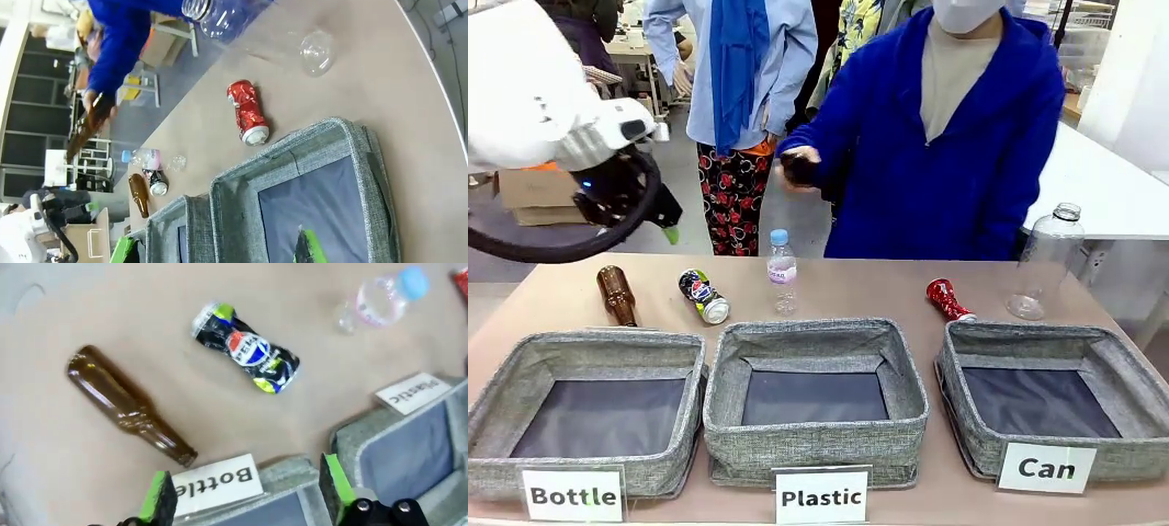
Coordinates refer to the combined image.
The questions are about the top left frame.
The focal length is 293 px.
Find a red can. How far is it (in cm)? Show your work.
Position in the image: (248, 111)
Edge pixels: (236, 116), (261, 109)
Apparent size = √((261 - 236)² + (116 - 109)²) = 26 px
Physical size ≈ 4.9 cm
Depth = focal length · physical size / apparent size = 293 · 4.9 / 26 = 55.2 cm
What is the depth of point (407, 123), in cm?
29.7
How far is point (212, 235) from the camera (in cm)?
55.9
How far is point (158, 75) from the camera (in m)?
3.22
